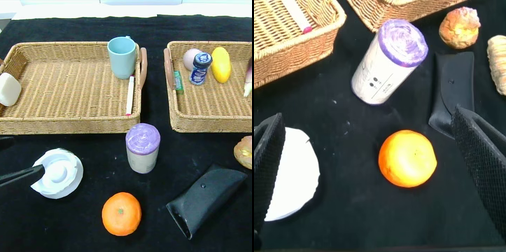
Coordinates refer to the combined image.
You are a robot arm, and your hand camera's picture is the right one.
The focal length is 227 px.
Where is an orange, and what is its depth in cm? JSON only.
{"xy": [407, 157], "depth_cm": 27.9}
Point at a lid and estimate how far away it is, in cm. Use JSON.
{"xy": [294, 174], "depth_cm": 24.8}
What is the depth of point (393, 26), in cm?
26.2
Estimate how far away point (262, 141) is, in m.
0.098
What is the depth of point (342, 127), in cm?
31.8
